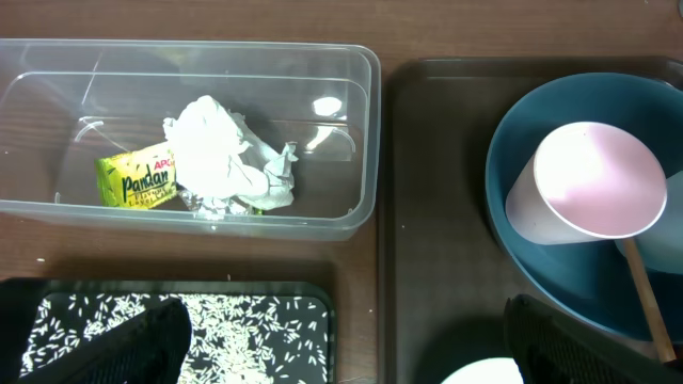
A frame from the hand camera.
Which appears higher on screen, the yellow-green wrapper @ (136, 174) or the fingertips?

The yellow-green wrapper @ (136, 174)

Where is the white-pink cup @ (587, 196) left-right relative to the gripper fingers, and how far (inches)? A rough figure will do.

6 in to the right

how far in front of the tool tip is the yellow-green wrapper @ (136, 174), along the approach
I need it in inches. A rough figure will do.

About 8 in

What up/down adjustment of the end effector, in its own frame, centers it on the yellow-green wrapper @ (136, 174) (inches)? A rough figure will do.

2 in down

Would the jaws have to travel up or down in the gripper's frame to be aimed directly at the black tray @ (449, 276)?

Down

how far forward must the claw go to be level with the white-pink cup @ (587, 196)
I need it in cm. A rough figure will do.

About 14 cm

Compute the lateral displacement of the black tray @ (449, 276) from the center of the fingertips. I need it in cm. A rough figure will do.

9 cm to the right

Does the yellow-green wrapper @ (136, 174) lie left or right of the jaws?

Left

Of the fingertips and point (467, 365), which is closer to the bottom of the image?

Point (467, 365)

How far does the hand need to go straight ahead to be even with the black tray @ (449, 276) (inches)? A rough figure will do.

About 6 in

